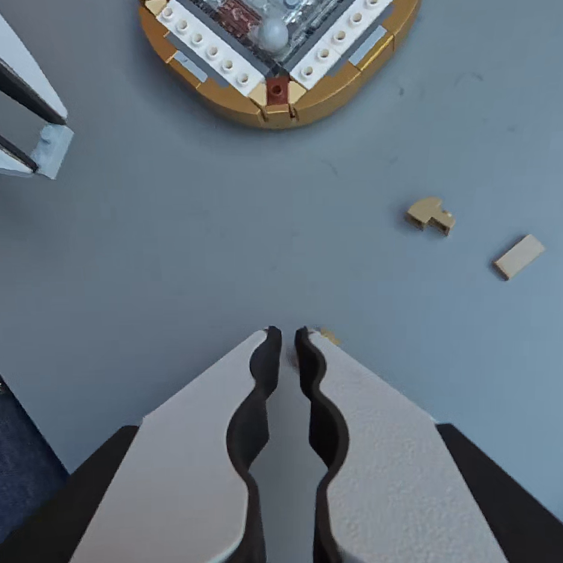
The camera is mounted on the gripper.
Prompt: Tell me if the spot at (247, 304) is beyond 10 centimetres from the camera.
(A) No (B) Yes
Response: B

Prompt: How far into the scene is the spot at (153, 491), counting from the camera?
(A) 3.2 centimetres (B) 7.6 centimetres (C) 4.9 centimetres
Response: B

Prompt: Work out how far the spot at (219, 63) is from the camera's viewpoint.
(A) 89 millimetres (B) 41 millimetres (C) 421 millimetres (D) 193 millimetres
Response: D

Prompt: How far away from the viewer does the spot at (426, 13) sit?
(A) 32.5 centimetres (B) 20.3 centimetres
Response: B

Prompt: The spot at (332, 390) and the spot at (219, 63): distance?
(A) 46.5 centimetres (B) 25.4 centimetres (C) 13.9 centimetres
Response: C

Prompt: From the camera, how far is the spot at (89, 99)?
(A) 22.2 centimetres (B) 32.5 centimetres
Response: A

